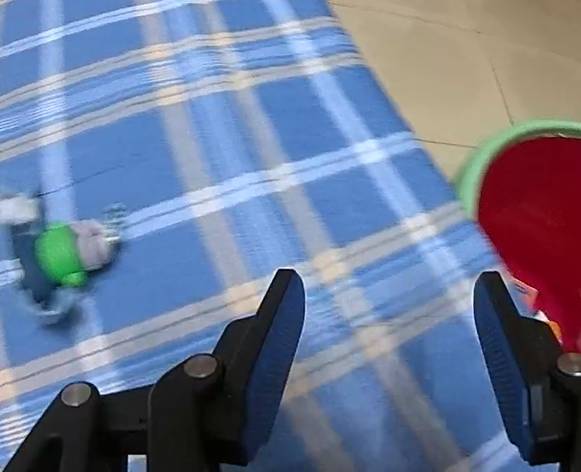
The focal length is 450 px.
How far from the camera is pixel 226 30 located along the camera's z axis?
24.7 cm

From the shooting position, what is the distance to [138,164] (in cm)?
19.8

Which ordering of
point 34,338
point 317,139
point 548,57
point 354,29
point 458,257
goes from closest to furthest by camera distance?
point 34,338 → point 458,257 → point 317,139 → point 354,29 → point 548,57

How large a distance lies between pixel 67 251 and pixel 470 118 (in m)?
1.051

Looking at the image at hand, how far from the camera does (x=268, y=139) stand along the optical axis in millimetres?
213

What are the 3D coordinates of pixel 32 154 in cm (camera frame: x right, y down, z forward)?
(-13.2, -3.4, 19.4)

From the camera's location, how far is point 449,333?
0.574 feet

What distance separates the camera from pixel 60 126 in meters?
0.203

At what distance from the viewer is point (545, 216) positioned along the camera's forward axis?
371 mm

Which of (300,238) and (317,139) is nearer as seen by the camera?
(300,238)

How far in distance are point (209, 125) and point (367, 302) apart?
113mm

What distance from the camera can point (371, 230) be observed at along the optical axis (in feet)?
0.639

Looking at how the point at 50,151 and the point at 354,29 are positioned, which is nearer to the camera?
the point at 50,151

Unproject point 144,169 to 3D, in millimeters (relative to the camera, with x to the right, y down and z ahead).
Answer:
(-69, -28, 198)

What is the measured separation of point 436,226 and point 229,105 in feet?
0.391

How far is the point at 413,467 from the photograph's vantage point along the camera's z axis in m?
0.149
